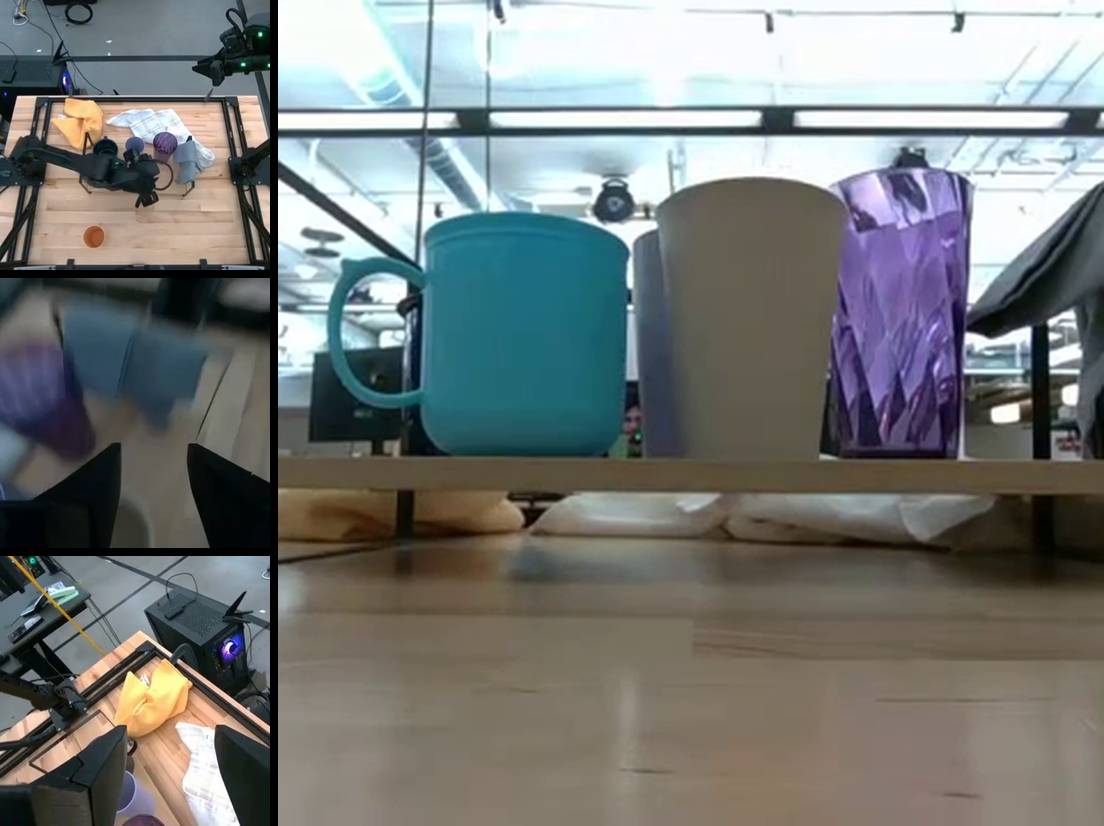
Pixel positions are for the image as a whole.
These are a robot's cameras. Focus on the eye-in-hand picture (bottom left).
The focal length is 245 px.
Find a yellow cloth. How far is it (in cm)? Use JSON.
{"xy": [150, 698], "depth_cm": 68.0}
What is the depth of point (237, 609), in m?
1.123
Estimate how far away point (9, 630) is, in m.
1.133
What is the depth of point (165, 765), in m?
0.626
